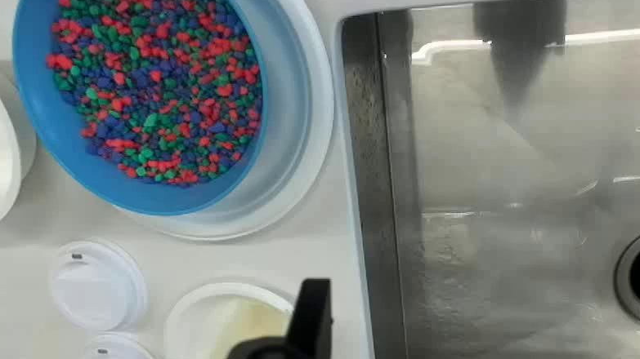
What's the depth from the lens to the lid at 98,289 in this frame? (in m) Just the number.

0.517

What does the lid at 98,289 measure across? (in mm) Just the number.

87

